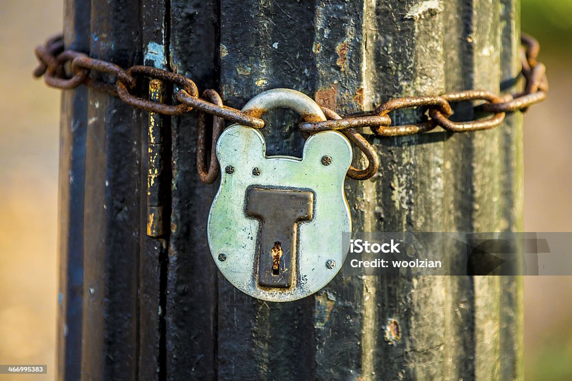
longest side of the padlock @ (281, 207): 97 mm.
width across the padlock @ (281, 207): 63 mm.
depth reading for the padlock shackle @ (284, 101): 352 mm.
